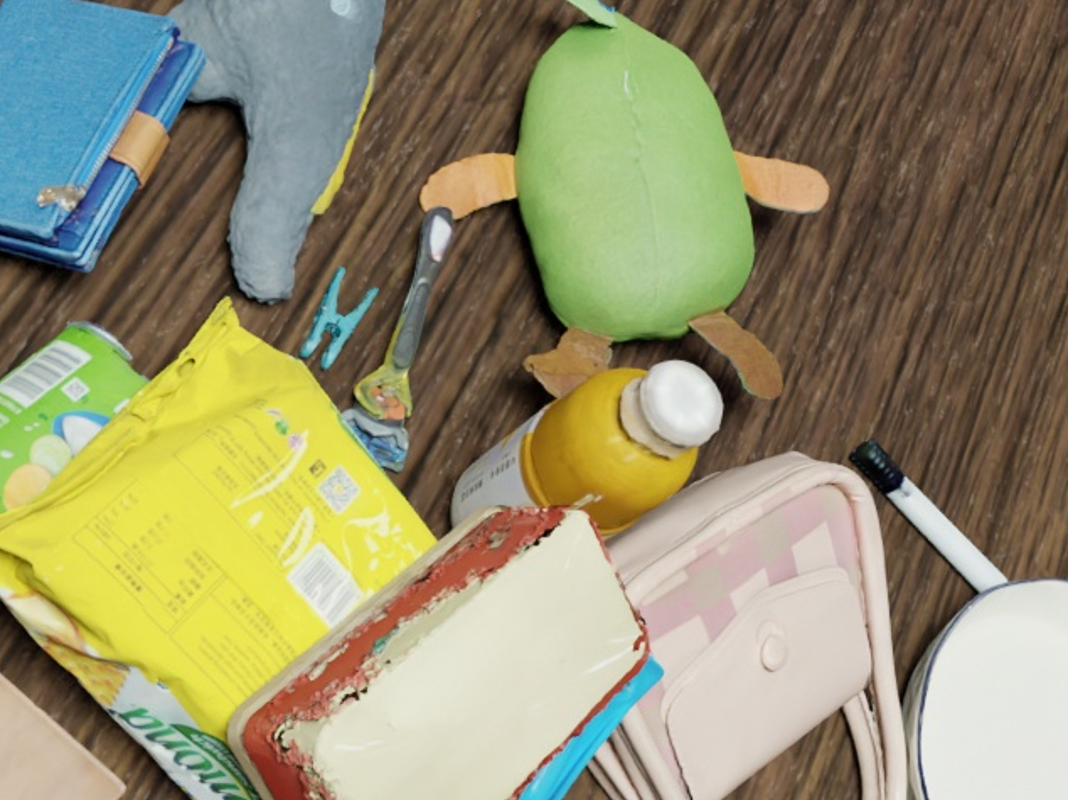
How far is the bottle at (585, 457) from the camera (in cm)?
71.5
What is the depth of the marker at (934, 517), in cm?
91.7
